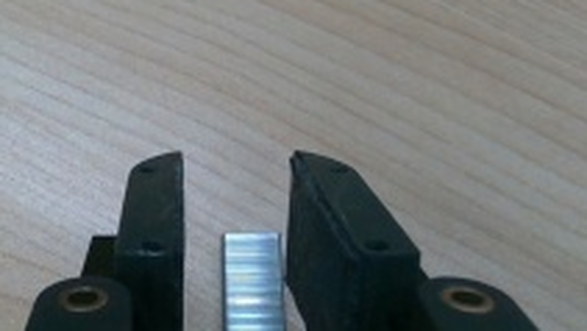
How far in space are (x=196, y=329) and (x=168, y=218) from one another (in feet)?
0.192

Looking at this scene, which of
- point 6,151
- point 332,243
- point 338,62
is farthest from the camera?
point 338,62

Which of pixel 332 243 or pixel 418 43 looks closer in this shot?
pixel 332 243

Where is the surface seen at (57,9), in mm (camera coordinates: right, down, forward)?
(-65, -43, 159)

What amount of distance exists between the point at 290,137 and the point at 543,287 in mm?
65

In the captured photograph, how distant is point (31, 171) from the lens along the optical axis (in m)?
0.140

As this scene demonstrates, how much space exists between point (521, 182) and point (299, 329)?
0.067 m

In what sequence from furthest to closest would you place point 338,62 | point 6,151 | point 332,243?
point 338,62, point 6,151, point 332,243

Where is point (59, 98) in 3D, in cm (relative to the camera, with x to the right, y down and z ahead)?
(-6.0, -1.7, 14.9)

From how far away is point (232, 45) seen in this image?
0.161 meters

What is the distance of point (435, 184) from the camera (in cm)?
15.2

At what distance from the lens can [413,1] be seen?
0.569 ft

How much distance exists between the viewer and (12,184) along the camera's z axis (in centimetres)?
13.8

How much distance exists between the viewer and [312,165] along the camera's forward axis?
98 mm

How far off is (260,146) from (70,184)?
0.047m

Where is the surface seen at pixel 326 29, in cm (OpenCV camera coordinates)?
(0.8, -3.7, 16.7)

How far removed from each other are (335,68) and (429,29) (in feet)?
0.094

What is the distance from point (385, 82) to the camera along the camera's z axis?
0.162 m

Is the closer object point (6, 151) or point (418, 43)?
point (6, 151)

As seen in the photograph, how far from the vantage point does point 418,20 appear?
0.171m

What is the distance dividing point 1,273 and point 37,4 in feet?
0.252

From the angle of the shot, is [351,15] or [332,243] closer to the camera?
[332,243]

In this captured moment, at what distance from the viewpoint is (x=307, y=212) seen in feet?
0.302
